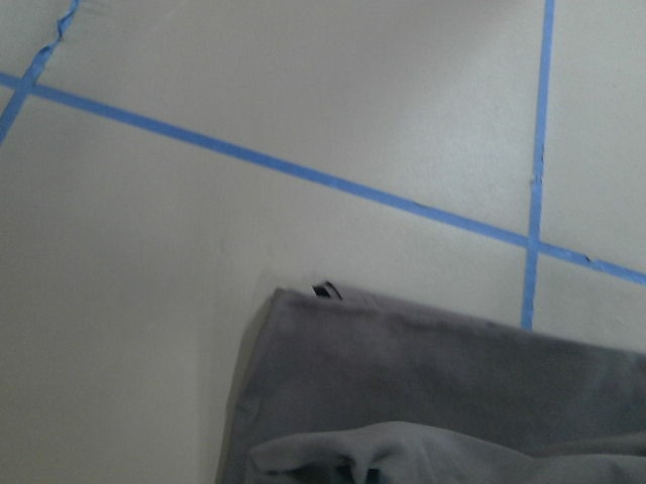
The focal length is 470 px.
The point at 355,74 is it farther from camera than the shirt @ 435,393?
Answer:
Yes
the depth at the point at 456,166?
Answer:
About 15.2 in
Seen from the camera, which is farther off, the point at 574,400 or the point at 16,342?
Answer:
The point at 574,400
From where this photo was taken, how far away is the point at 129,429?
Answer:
About 11.2 in
